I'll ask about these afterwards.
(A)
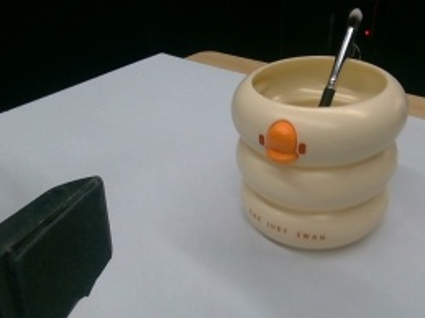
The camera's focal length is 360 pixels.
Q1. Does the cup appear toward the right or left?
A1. Right.

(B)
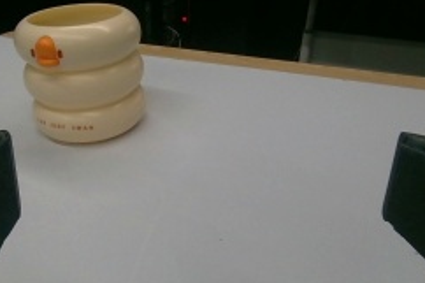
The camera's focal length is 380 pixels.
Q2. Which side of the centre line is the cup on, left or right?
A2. Left.

